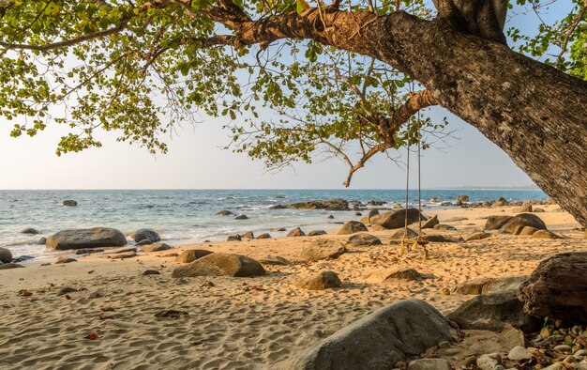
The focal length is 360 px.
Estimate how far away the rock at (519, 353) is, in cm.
335.0
